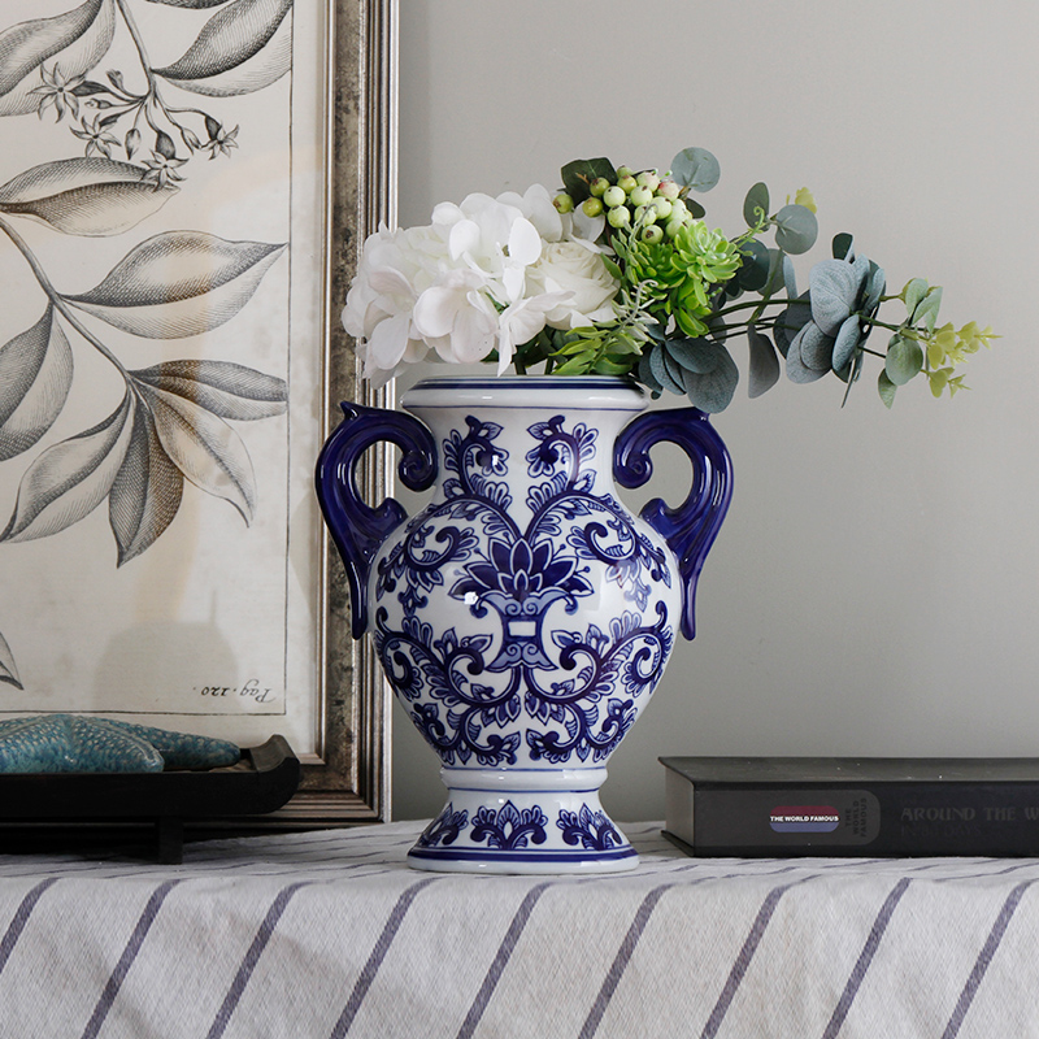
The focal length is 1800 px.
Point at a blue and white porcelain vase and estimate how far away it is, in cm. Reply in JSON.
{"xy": [524, 598], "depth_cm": 98.4}
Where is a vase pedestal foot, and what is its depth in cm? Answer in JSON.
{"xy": [522, 825], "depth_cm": 99.9}
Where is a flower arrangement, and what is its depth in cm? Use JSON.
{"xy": [644, 288], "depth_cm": 100.9}
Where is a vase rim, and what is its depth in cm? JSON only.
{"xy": [529, 391], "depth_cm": 101.3}
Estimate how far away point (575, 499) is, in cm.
101.0
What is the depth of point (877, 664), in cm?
130.3
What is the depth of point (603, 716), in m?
1.00
